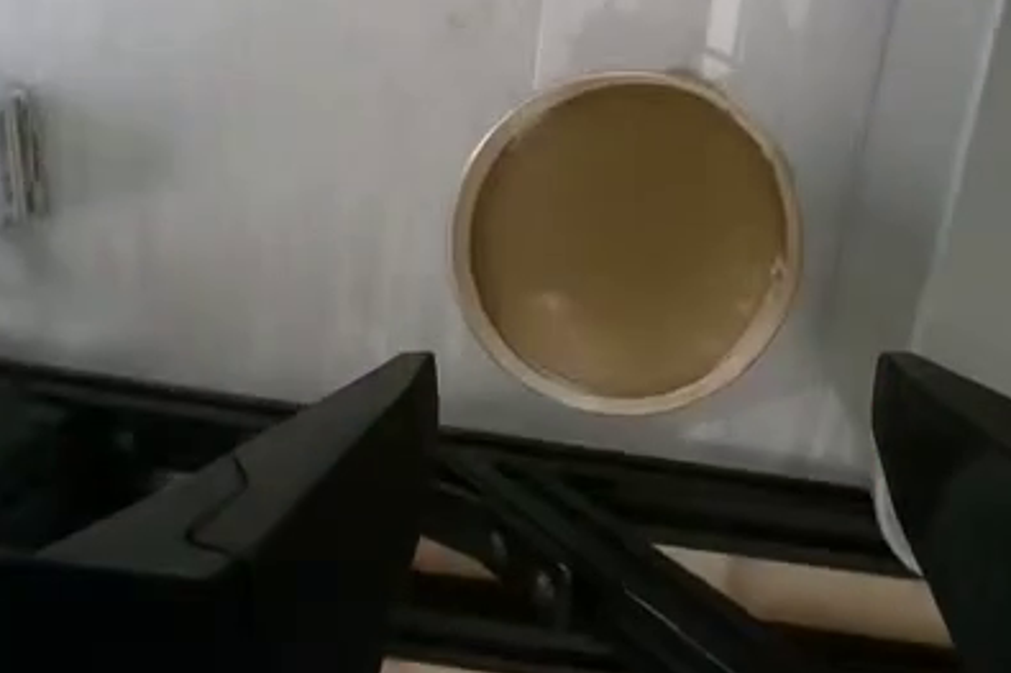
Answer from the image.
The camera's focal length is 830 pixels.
**Question:** I'm curious how wide the tan-lidded jar is. Use m. Round it.
**Answer:** 0.06 m.

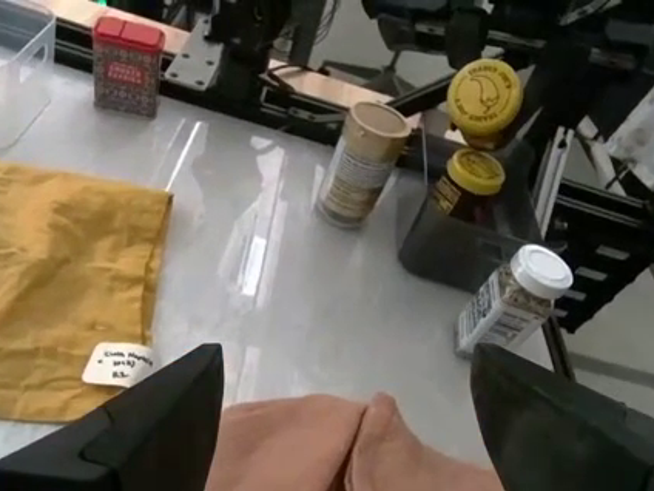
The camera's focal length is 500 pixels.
**Question:** I'm curious how wide the white-lidded jar @ (511,306) is. Use m. Round it.
**Answer:** 0.05 m.

